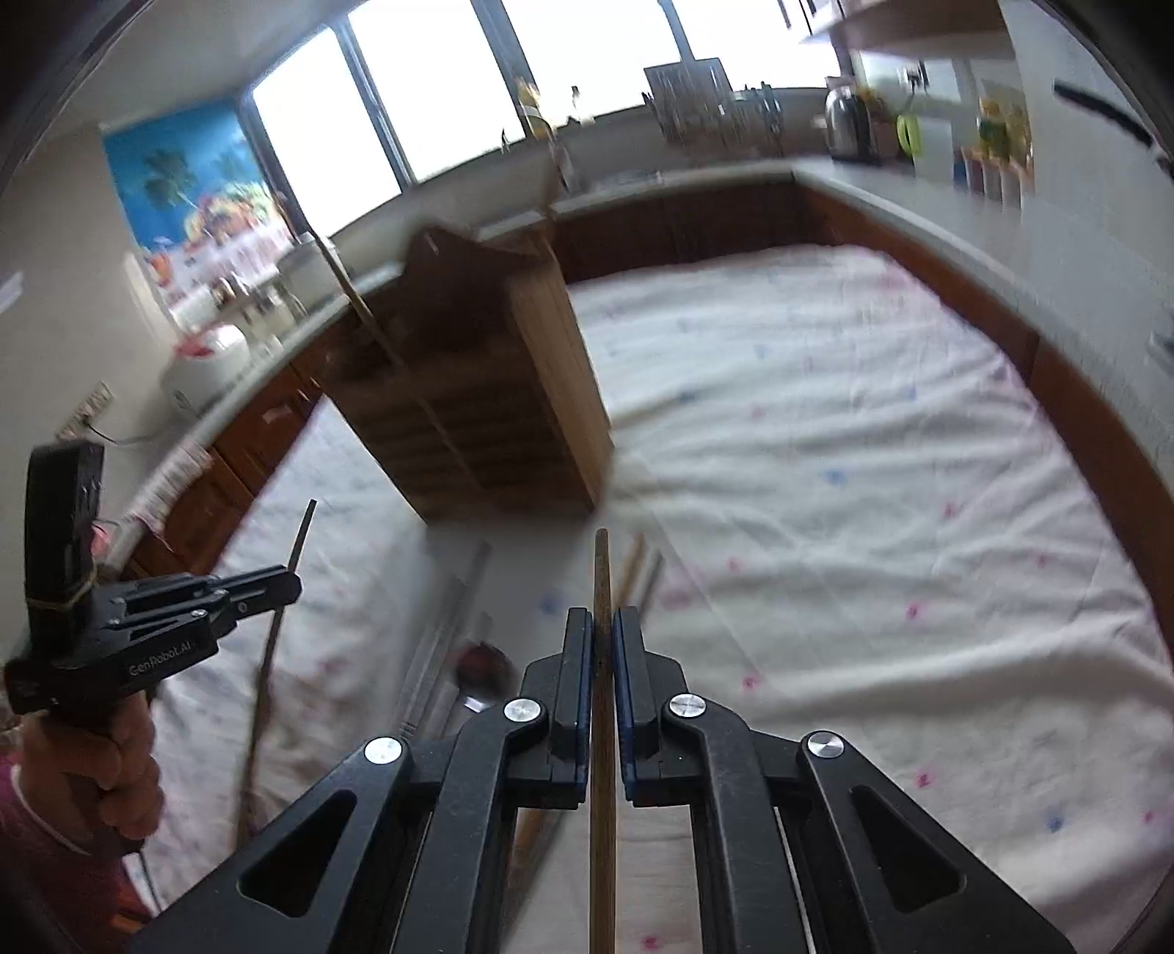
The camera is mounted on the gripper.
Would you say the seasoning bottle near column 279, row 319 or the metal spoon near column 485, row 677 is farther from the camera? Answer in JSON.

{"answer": "seasoning bottle"}

